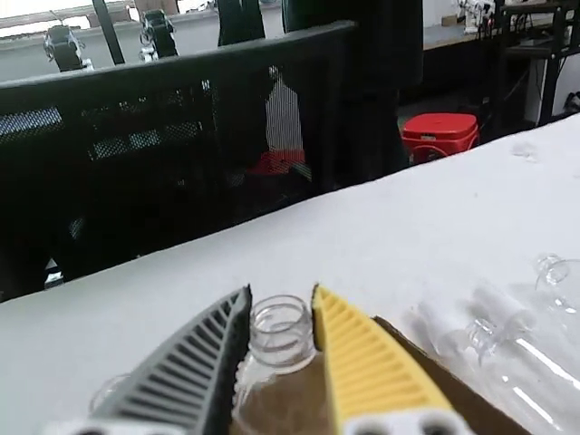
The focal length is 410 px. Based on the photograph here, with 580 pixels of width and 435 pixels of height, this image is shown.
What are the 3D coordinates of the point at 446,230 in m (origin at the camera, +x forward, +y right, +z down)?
(0.426, 0.162, 0.011)

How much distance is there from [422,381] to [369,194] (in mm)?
456

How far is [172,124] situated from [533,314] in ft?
1.499

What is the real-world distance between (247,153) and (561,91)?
8.055 feet

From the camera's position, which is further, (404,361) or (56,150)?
(56,150)

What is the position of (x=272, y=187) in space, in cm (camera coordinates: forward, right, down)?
(66.5, -2.9, -5.3)

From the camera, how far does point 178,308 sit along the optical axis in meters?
0.416

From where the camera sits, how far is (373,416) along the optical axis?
8.2 cm

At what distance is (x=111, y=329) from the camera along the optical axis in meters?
0.412

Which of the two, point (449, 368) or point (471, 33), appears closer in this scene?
point (449, 368)

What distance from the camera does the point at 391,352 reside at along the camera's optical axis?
0.322 ft

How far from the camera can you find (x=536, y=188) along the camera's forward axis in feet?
1.510

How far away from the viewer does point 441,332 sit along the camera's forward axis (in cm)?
29.2

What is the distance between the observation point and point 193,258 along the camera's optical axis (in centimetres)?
49.4

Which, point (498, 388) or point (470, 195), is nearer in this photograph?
point (498, 388)

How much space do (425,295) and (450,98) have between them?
2451 mm

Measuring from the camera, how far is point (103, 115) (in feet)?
1.646
